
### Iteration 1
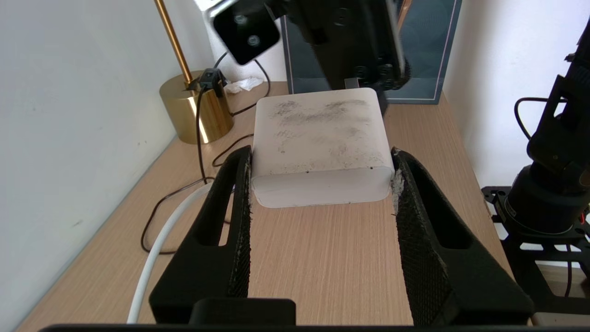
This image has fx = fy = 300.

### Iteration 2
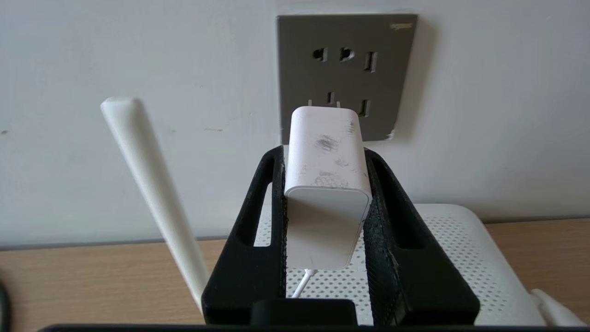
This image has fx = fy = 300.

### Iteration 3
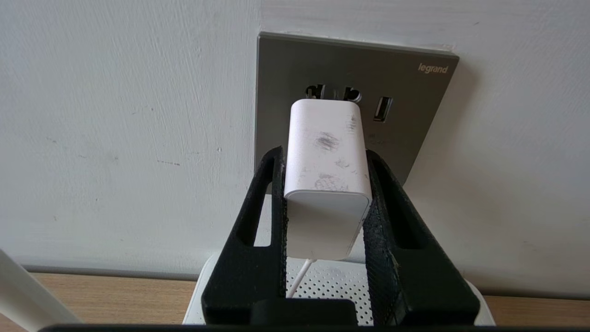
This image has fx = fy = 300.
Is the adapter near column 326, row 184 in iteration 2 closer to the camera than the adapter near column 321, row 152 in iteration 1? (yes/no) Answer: yes
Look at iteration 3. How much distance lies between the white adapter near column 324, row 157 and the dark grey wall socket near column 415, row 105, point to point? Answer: 62 mm
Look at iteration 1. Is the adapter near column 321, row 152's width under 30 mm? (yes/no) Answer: no
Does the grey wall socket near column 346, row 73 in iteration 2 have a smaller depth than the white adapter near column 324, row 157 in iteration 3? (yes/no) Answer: no
